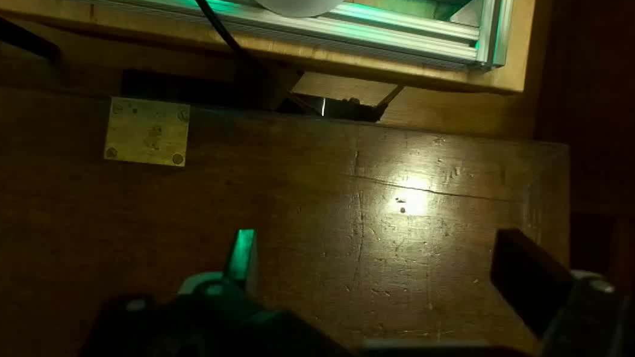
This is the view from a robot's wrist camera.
1. What's the distance to the spot at 342,126 from the camera position? Answer in cm.
49.3
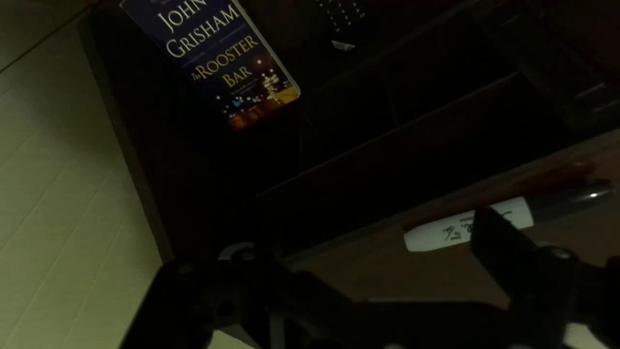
2. What's the distance to the spot at 300,35 from the camera position? Answer in cm.
42.4
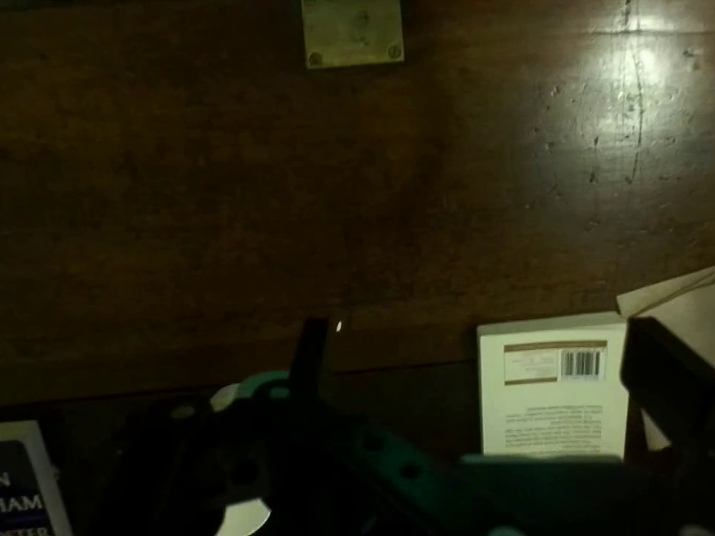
3. What's the distance to the spot at 135,223 from the camera position? Answer in cm.
46.6
